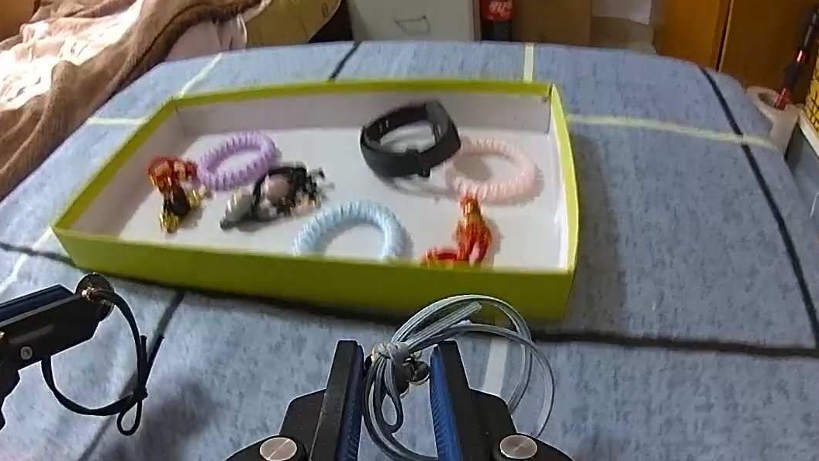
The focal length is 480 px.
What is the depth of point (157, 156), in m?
0.315
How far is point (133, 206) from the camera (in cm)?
28.2
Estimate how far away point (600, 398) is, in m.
0.158
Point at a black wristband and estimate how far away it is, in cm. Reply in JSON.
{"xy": [385, 162], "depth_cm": 24.8}
